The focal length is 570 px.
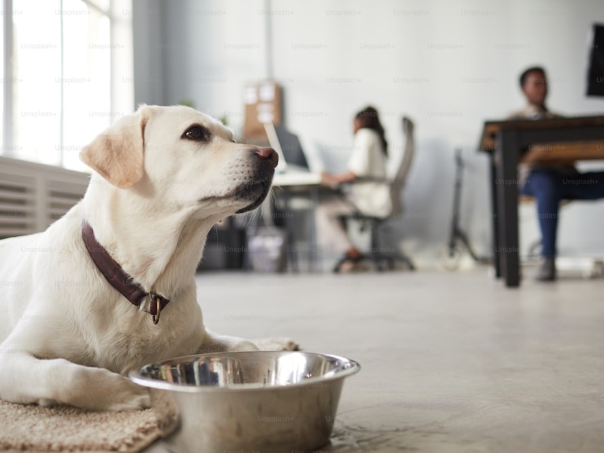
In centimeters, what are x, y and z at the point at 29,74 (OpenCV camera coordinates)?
(-220, -123, 463)

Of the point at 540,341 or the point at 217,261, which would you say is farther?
the point at 217,261

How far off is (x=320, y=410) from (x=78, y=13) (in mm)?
5884

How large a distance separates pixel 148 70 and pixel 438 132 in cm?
375

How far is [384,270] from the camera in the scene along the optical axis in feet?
20.0

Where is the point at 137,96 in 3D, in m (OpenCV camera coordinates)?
(-1.99, -1.56, 6.89)

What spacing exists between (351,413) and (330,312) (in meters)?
1.59

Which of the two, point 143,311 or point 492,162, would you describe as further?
point 492,162

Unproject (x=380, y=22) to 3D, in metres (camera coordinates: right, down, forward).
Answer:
(0.98, -2.54, 7.04)

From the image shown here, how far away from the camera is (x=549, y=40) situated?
6623mm

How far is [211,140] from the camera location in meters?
1.30

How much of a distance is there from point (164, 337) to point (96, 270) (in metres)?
0.20

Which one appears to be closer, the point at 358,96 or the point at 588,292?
the point at 588,292

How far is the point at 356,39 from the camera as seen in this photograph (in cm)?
710

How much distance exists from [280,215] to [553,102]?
11.4 feet

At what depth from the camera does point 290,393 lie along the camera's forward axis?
798 mm

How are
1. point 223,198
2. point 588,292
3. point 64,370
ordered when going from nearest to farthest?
point 64,370
point 223,198
point 588,292

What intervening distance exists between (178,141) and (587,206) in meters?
6.28

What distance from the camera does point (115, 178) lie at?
3.90 ft

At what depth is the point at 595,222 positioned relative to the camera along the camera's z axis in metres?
6.44

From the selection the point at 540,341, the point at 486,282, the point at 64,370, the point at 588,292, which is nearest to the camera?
the point at 64,370

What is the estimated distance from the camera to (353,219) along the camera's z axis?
22.0 ft

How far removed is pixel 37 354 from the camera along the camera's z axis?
3.65 feet
